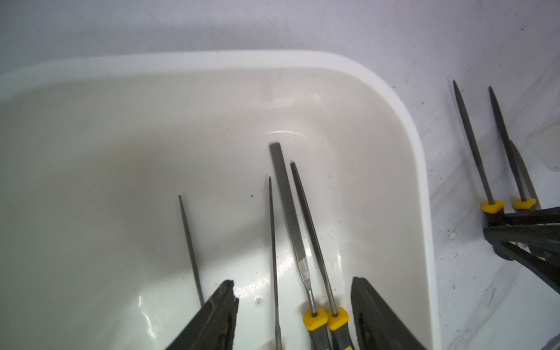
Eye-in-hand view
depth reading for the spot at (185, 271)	12 cm
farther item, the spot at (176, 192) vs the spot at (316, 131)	the spot at (316, 131)
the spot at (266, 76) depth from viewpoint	8 cm
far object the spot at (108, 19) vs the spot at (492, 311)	the spot at (492, 311)
